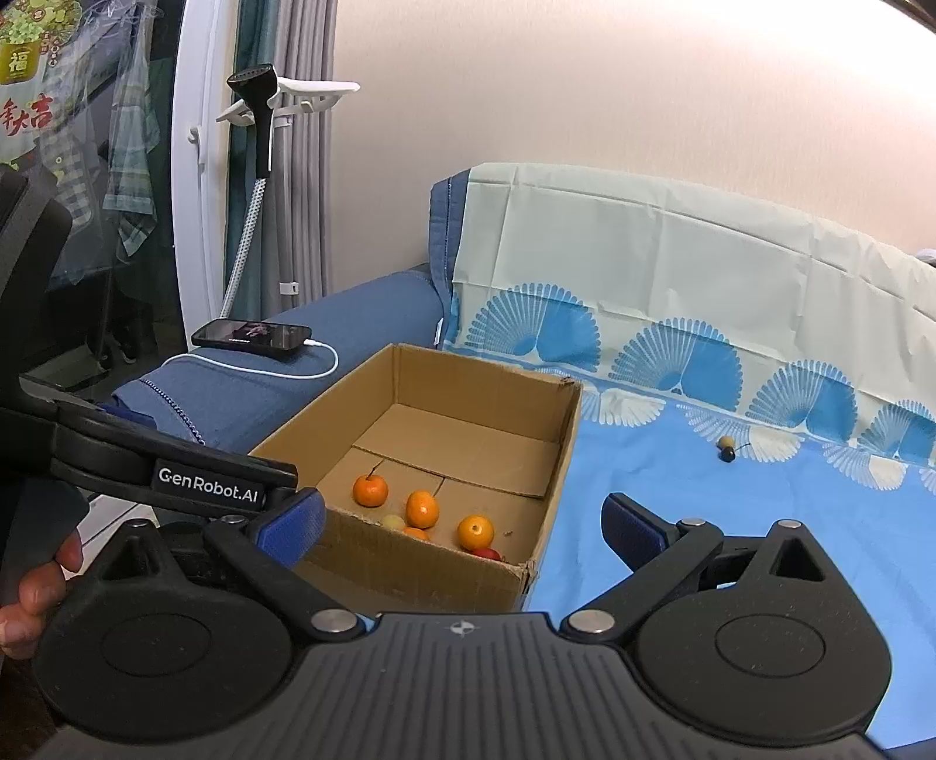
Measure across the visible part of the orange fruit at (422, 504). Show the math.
True size: about 4.1 cm
Endpoints: (422, 490), (422, 528)
Size in the image = 528 - 490 = 38 px
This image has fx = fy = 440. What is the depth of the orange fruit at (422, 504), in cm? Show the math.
Depth = focal length * true size / size in the image = 440 * 4.1 / 38 = 47.5 cm
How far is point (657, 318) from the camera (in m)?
0.765
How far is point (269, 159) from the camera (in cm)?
77.5
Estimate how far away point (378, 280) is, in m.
0.865
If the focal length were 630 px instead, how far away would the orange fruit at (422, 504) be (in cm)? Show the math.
Depth = focal length * true size / size in the image = 630 * 4.1 / 38 = 68.0 cm
